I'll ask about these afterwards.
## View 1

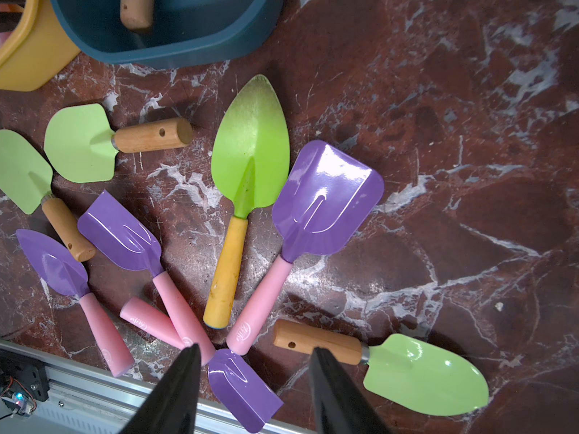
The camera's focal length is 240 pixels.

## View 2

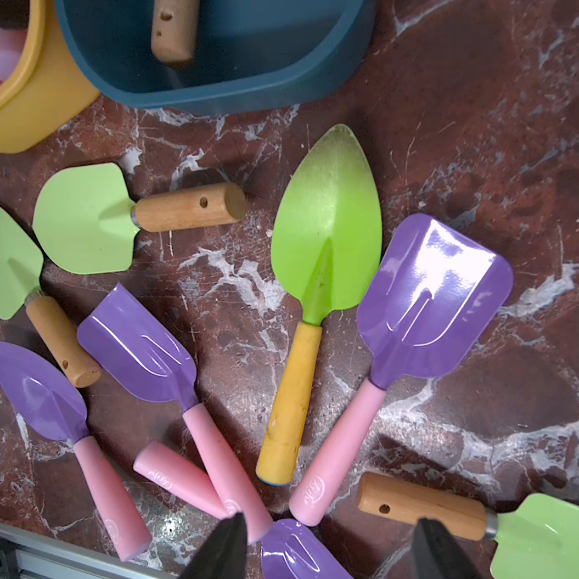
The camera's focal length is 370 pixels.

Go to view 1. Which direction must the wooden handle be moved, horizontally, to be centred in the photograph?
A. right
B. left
A.
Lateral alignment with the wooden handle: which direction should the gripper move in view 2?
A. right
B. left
A.
